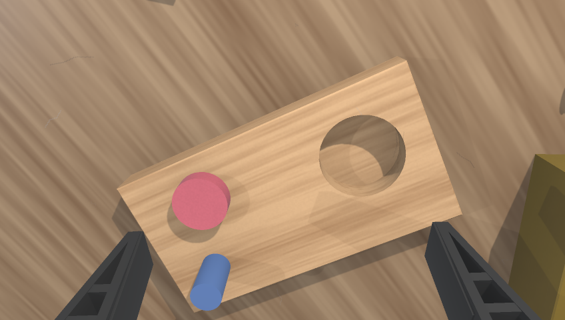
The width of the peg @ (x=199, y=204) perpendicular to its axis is 0.8 in.
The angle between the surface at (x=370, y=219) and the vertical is 90°.
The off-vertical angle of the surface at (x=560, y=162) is 0°.
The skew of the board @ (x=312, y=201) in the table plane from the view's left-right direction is 25°.
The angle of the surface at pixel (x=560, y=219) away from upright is 0°.
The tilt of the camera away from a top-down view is 19°.
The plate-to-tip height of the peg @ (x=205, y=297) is 0.7 in.
